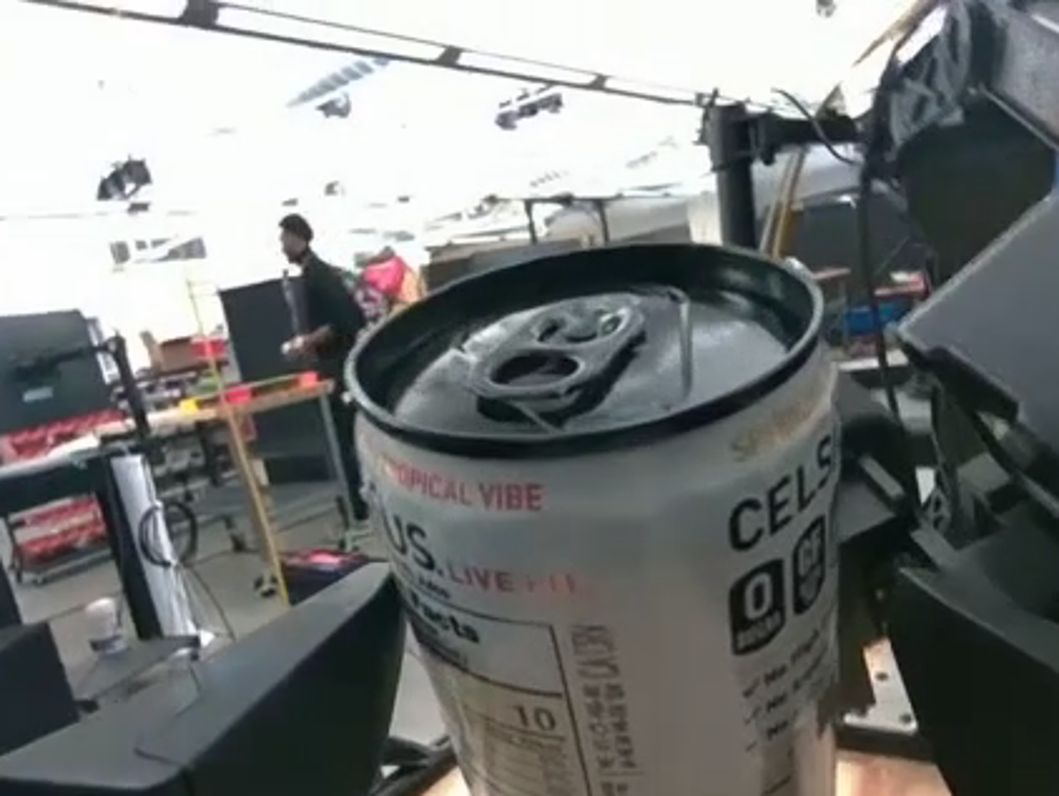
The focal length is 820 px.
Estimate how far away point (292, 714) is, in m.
0.072
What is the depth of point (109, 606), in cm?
325.4
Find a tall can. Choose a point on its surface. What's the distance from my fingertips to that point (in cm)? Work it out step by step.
Where the fingertips would meet: at (652, 601), depth ≈ 11.0 cm
Tall can: at (596, 390), depth ≈ 9.4 cm
Ahead = object depth - fingertip depth = 9.4 - 11.0 = -1.6 cm
Right of the fingertips ≈ -0.8 cm
Down from the fingertips ≈ -2.7 cm
Distance = √(ahead² + right² + down²) = √((-1.6)² + (-0.8)² + (-2.7)²) = 3.2 cm
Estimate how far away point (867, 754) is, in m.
0.555
